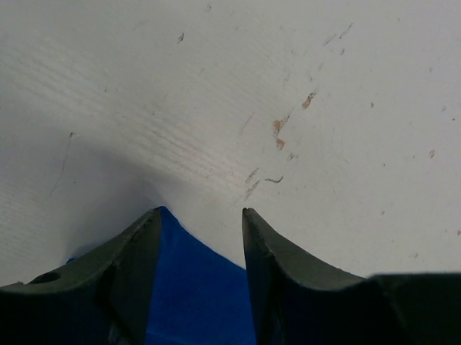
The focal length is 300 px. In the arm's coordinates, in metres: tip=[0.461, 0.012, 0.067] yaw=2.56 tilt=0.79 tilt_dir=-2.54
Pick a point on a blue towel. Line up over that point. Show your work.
Blue towel: at (201, 299)
Where the gripper would land: (175, 189)
Gap right in the image ≈ 0.017 m
Gap up in the image ≈ -0.081 m
Image right, in the arm's axes = (cos(yaw), sin(yaw)) = (cos(2.56), sin(2.56)) = (-0.836, 0.549)
Image up, in the arm's axes = (-sin(yaw), cos(yaw)) = (-0.549, -0.836)
Move = gap right · image right + gap up · image up = 0.017 · (-0.836, 0.549) + (-0.081) · (-0.549, -0.836) = (0.030, 0.077) m
New position = tip + move = (0.461, 0.012) + (0.030, 0.077) = (0.491, 0.089) m
Distance to move = √(0.030² + 0.077²) = 0.083 m
Already lined up (within 0.02 m)? 0.083 ≥ 0.02, so no
